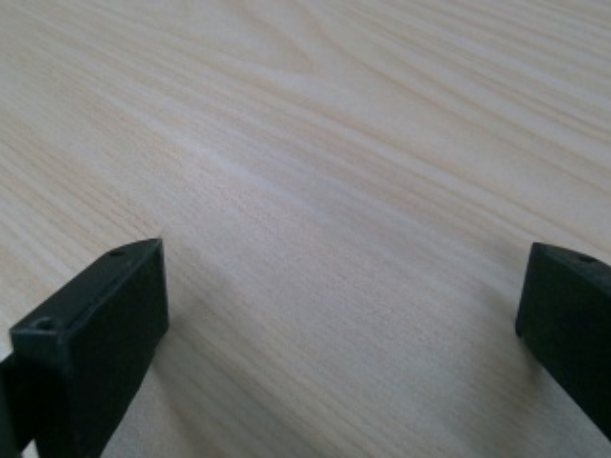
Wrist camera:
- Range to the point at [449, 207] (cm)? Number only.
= 11.8
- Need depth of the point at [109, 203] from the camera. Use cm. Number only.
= 11.7
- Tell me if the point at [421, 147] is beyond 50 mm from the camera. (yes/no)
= Yes
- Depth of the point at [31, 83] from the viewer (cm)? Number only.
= 14.0
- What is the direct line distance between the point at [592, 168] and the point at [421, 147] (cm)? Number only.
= 5.1
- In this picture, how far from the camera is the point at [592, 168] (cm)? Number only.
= 12.5
